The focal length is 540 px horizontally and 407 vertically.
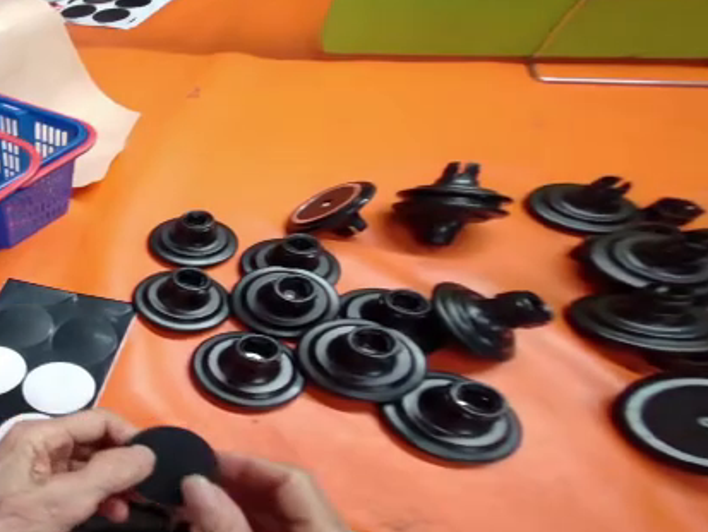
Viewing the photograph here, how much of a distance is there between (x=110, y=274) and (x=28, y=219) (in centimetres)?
8.7

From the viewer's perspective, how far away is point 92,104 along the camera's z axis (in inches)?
19.82

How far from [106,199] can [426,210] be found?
23.4cm

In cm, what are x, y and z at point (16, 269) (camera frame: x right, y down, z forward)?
(-22.2, 0.3, 34.6)

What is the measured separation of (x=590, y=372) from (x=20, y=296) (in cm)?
34.7

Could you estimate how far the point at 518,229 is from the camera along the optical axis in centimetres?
52.0

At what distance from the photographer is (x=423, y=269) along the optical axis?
46.3 cm

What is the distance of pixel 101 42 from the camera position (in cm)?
63.4

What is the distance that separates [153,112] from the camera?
539mm

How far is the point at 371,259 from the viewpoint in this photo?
0.459m

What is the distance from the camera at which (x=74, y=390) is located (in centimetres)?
30.0

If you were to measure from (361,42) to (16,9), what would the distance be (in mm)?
358

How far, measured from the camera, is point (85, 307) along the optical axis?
0.345m

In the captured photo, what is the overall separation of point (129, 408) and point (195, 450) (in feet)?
0.247

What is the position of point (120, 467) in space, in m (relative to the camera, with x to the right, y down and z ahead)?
(-0.084, 0.113, 0.212)

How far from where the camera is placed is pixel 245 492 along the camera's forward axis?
259mm

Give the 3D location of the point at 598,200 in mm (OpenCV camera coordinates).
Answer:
(150, -61, 535)
